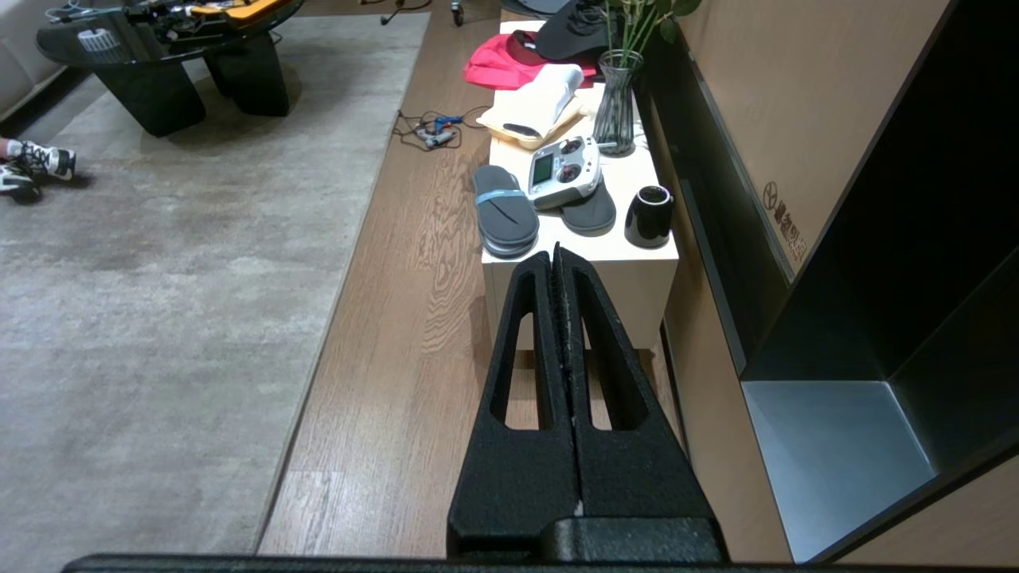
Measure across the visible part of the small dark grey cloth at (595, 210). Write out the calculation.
Real size ≈ 10.6 cm
Edges: (569, 228), (611, 200)
Size in the image = √((611 − 569)² + (228 − 200)²) = 50 px
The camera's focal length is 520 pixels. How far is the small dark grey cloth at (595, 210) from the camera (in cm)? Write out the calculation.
Depth = focal length × real size / size in the image = 520 × 10.6 / 50 = 110.2 cm
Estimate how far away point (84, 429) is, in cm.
122.4
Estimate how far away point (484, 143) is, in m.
1.970
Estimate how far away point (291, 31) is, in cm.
271.9
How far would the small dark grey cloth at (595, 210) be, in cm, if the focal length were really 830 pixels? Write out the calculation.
Depth = focal length × real size / size in the image = 830 × 10.6 / 50 = 176.0 cm
